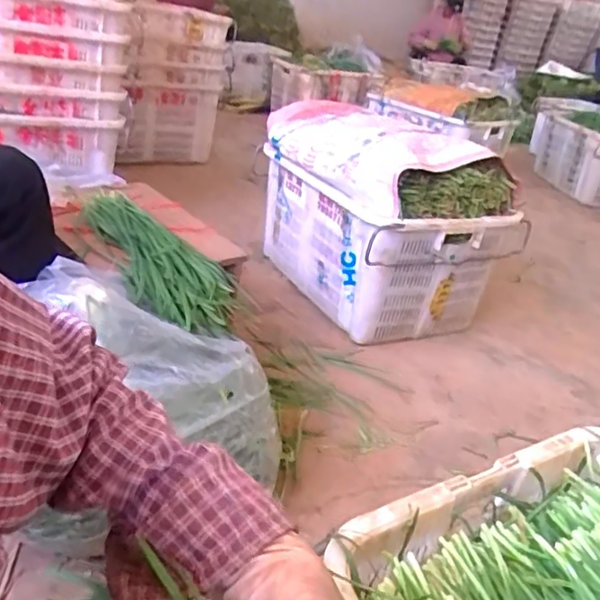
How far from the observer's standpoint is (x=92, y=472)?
1.242ft

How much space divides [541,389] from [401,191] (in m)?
0.621

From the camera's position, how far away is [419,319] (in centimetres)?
160.9

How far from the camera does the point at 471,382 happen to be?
155.3 centimetres

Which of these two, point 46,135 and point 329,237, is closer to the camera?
point 329,237

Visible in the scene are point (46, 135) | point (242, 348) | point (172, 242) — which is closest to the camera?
point (242, 348)

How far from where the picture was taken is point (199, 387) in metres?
0.944

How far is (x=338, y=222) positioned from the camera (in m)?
1.557

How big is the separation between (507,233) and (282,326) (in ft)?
2.112

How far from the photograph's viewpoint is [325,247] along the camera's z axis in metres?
1.653

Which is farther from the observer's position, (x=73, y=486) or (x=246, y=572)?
(x=73, y=486)

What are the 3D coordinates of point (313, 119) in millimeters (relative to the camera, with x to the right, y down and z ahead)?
(37, -523, 1773)

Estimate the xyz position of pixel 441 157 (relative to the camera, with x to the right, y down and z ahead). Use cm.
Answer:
(32.9, -33.2, 142.8)

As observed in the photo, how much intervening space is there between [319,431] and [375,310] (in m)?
0.432

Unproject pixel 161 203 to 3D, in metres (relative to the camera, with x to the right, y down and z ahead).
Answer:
(-0.354, -0.246, 1.543)

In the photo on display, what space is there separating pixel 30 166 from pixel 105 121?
0.977 metres

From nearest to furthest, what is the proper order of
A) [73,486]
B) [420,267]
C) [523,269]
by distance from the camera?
1. [73,486]
2. [420,267]
3. [523,269]

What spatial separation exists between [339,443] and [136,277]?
522mm

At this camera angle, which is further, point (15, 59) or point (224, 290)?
point (15, 59)

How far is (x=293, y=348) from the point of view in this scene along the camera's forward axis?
154.1 cm

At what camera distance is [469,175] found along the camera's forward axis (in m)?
1.477

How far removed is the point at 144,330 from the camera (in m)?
0.938

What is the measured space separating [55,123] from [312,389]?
117.0 centimetres
